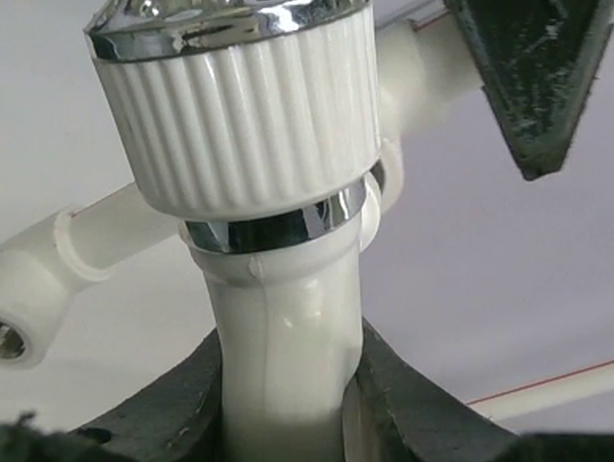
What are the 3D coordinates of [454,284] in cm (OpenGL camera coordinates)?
(20.3, -7.5, -85.9)

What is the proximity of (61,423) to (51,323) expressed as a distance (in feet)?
0.72

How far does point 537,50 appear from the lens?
0.16 metres

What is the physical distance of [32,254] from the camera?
0.24 m

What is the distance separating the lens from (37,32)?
1.899 feet

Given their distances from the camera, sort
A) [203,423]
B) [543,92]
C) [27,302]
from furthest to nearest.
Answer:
[27,302] → [543,92] → [203,423]

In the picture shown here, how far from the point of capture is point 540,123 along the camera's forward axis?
162 millimetres

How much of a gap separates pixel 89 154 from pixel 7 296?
368mm

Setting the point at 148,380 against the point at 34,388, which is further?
the point at 148,380

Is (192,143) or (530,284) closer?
(192,143)

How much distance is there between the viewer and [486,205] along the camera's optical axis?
87.0 cm

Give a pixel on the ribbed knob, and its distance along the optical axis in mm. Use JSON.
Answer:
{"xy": [237, 88], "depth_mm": 82}

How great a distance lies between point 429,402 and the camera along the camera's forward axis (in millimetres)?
87

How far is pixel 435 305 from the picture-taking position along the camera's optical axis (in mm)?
864

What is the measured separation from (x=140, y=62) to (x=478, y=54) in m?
0.11

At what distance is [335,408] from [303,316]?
1.7cm

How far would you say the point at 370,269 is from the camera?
3.051 feet

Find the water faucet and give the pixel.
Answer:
[262,296]

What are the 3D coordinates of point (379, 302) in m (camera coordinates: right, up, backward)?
(0.106, -0.105, -0.907)
